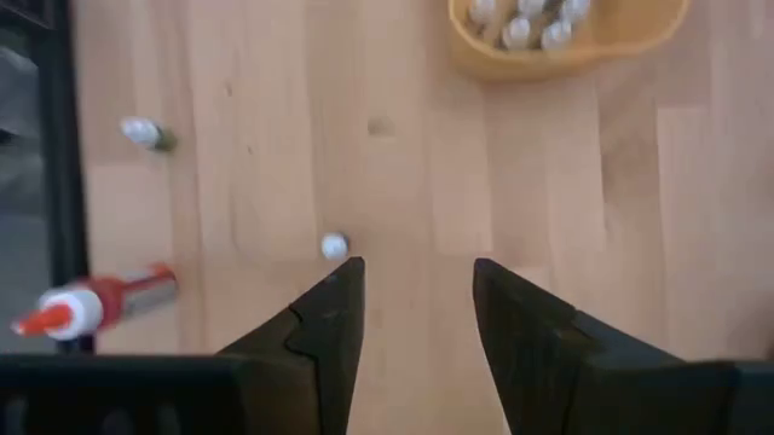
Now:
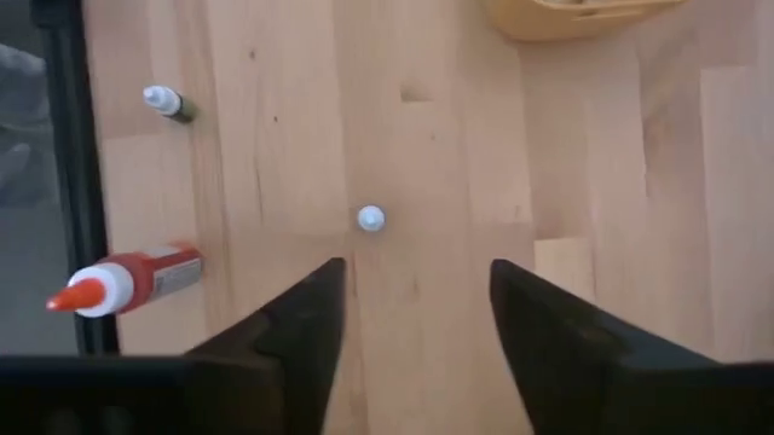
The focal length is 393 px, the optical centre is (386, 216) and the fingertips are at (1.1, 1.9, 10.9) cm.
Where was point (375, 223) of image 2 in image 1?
[334, 252]
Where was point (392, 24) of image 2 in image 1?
[363, 64]
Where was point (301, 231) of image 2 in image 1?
[272, 255]
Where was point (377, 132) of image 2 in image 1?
[346, 164]
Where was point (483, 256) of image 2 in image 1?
[445, 281]
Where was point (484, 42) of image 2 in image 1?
[450, 80]
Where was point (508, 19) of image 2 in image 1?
[470, 63]
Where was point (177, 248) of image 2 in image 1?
[152, 270]
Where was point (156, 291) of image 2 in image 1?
[127, 314]
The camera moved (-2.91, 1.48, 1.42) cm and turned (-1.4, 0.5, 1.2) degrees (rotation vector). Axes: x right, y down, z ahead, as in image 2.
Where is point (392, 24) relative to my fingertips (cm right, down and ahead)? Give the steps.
Match in image 1: (363, 64)
Lens distortion: small
Corrected for the turn = (363, 64) rotated by (1.4, -0.5, -1.2) degrees = (356, 53)
Shift in x = 356 - 392 = -36 px
Pixels from centre = 356 - 386 = -30 px
Depth = (focal length · move right - pixels from centre · move ahead) / shift = (393 · (-2.91) - (-30) · 1.42) / (-36) = (-1143.63 - (-42.6)) / (-36) = -1101.03 / (-36) = 30.6 cm
Right of the camera ≈ 0.5 cm
Down from the camera ≈ -15.1 cm
From the fingertips = (right, down, depth) - fingertips = (0.5, -15.1, 30.6) - (1.1, 1.9, 10.9) = (-0.6, -17.0, 19.7) cm
Is that point where the fingertips would close? no
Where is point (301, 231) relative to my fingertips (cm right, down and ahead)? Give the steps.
Match in image 1: (272, 255)
Lens distortion: small
Corrected for the turn = (272, 255) rotated by (1.4, -0.5, -1.2) degrees = (269, 248)
Shift in x = 269 - 301 = -32 px
Pixels from centre = 269 - 386 = -117 px
Depth = (focal length · move right - pixels from centre · move ahead) / shift = (393 · (-2.91) - (-117) · 1.42) / (-32) = (-1143.63 - (-166.14)) / (-32) = -977.49 / (-32) = 30.5 cm
Right of the camera = (x - centre x) · depth / focal length = (301 - 386) · 30.5 / 393 = -6.6 cm
Down from the camera = (y - centre y) · depth / focal length = (231 - 216) · 30.5 / 393 = 1.2 cm
From the fingertips = (right, down, depth) - fingertips = (-6.6, 1.2, 30.5) - (1.1, 1.9, 10.9) = (-7.7, -0.7, 19.6) cm
Is that point where the fingertips would close? no
